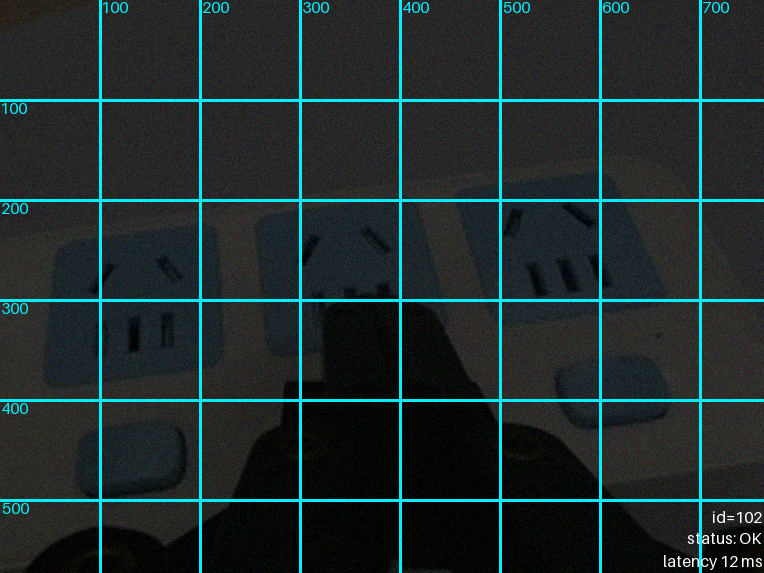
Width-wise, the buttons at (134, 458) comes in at 11 mm.
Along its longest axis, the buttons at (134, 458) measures 18 mm.
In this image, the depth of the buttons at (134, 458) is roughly 106 mm.
